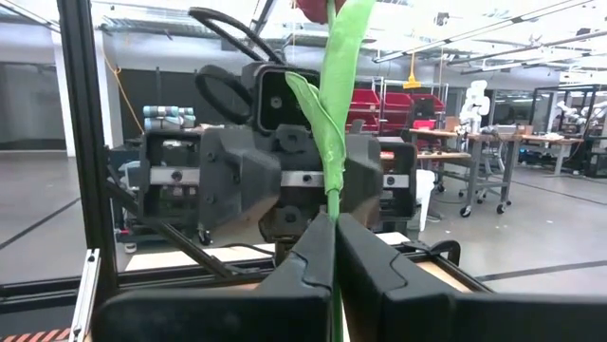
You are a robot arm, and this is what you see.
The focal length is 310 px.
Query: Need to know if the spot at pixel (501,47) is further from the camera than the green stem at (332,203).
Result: yep
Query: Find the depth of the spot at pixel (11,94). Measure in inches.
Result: 162.4
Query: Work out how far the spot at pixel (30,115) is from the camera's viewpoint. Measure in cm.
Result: 425.3
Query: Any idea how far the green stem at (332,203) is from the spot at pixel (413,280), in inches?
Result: 2.1
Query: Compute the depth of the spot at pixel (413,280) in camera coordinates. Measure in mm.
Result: 61
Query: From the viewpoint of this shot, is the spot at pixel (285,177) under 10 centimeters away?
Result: nope
